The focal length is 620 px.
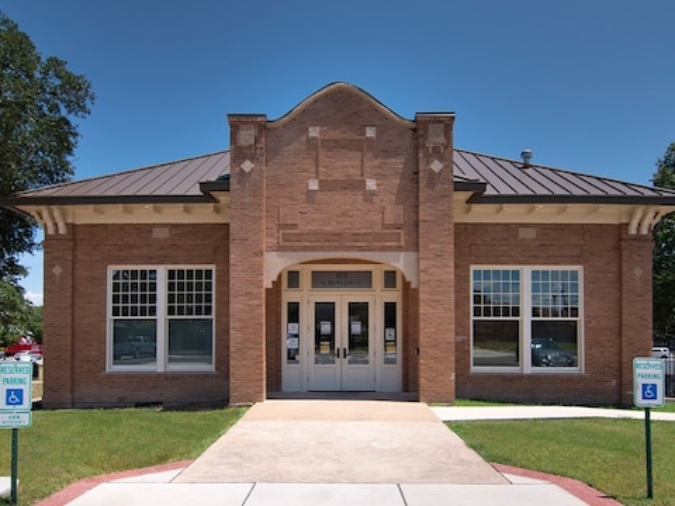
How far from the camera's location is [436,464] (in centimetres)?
866

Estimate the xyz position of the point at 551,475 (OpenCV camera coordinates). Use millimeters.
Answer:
(2829, 2939, 8128)

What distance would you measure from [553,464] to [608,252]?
814 cm

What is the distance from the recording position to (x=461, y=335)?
49.9 ft

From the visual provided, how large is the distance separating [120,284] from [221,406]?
4.18 meters

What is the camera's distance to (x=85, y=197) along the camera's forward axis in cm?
1473

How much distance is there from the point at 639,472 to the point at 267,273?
331 inches

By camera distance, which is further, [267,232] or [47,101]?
[47,101]

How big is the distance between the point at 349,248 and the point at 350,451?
5644 mm

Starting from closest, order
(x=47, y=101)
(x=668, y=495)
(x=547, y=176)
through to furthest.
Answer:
(x=668, y=495)
(x=547, y=176)
(x=47, y=101)

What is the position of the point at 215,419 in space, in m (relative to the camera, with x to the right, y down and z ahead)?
(-2.42, 3.32, 12.30)

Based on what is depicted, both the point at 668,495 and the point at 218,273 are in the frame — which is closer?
the point at 668,495

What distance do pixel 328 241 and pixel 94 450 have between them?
6.57m

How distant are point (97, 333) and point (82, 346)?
1.59ft

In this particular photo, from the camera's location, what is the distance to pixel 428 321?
1376 cm

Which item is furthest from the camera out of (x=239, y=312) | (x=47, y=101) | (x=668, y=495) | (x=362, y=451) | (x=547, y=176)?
(x=47, y=101)

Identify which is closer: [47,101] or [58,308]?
[58,308]

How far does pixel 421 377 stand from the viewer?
13.7 m

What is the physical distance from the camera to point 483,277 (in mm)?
15351

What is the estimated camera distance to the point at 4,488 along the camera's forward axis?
7.41 m

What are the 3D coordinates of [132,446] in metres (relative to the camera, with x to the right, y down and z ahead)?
(-3.30, 3.12, 9.98)

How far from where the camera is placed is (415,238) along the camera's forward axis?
1402 centimetres

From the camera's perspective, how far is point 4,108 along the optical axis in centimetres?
1978
